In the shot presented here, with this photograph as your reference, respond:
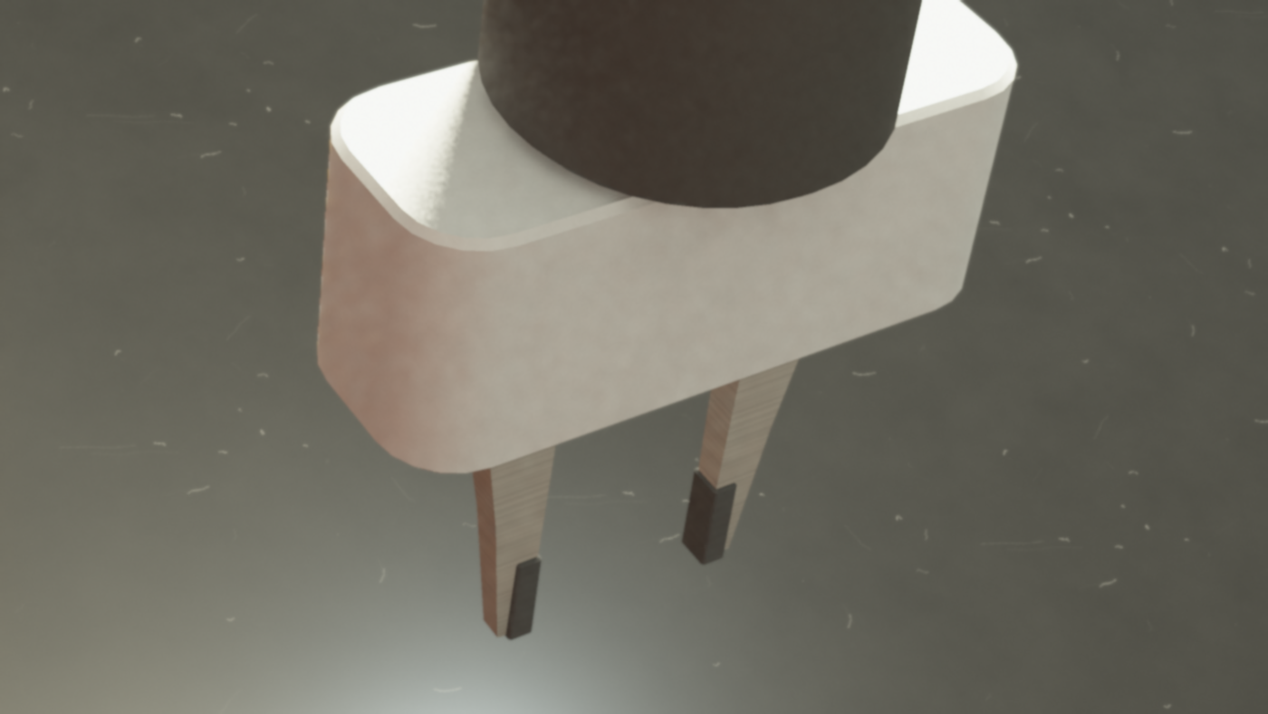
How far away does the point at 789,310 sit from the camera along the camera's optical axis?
20.85 inches

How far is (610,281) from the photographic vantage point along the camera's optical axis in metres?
0.496

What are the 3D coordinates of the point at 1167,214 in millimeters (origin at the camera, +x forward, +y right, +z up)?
(2001, 364, 97)

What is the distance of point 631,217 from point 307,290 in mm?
1281

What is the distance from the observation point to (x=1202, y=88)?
6.911 ft

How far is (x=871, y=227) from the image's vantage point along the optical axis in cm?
52.8

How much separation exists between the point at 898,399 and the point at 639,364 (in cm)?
131.0

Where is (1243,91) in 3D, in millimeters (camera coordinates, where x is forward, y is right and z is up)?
(2116, 439, 191)

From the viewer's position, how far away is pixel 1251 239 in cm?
200.4

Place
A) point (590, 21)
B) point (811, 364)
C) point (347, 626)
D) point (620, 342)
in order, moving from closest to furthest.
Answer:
point (590, 21) < point (620, 342) < point (347, 626) < point (811, 364)

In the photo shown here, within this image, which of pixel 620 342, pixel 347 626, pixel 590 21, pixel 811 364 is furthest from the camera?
pixel 811 364

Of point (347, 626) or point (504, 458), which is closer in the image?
point (504, 458)

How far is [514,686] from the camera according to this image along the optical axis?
159.1 centimetres

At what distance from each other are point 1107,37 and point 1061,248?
9.47 inches

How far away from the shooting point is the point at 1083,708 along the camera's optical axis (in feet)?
5.512

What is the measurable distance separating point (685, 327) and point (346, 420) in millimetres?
1190

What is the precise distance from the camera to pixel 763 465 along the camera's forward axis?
1.748 meters

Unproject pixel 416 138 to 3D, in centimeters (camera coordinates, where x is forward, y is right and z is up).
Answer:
(49.3, -3.7, 3.7)

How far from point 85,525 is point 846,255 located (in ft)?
3.681

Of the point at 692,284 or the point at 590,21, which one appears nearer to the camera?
the point at 590,21

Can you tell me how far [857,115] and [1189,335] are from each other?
147.4 centimetres

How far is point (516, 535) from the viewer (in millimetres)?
560
